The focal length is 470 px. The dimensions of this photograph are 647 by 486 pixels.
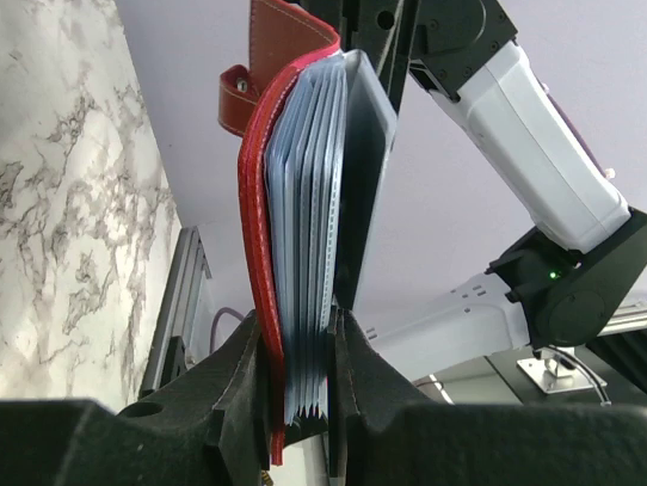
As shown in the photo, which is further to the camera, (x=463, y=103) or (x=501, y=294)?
(x=501, y=294)

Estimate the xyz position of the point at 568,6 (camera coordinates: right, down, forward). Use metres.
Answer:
(0.292, -0.281, 0.561)

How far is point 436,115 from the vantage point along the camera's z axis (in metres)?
0.61

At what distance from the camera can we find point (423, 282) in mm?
758

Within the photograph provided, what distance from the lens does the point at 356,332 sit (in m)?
0.12

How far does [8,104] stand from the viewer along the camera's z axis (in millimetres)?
260

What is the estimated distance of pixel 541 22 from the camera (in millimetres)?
567

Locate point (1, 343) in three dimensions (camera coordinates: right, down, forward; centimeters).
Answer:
(-15.5, 4.8, 22.0)

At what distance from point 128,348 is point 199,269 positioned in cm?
29.5

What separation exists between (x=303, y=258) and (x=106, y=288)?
0.29 m

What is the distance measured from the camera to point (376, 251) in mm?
717

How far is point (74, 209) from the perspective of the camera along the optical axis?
0.32 m

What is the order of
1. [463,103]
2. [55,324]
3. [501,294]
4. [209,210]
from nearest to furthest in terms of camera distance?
[55,324] → [463,103] → [501,294] → [209,210]

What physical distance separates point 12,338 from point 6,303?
17 millimetres

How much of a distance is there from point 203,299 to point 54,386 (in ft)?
1.36

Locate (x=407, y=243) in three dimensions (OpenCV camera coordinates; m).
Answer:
(0.128, 0.000, 0.715)

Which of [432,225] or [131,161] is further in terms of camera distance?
[432,225]

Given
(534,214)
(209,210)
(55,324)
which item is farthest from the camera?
(209,210)

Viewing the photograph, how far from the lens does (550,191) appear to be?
1.172ft

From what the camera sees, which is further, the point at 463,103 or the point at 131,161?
the point at 131,161

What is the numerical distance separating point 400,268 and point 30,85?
0.56 m

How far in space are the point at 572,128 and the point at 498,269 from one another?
0.14 metres

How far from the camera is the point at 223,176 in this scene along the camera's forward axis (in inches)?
24.47
